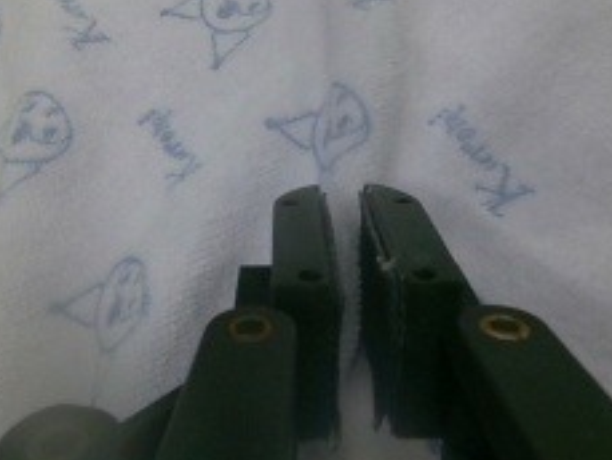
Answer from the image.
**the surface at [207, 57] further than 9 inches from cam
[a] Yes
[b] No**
b

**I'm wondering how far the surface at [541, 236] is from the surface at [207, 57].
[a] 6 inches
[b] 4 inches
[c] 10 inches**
b

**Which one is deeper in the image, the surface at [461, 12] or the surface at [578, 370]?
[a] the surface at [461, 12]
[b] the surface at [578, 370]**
a

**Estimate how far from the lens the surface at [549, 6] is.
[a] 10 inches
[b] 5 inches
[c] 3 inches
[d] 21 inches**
b

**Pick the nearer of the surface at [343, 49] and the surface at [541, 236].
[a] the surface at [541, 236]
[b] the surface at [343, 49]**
a

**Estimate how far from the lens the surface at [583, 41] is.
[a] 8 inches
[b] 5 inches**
b

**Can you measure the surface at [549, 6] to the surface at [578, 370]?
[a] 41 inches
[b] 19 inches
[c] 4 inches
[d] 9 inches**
c

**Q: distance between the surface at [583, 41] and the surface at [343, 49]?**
2 inches

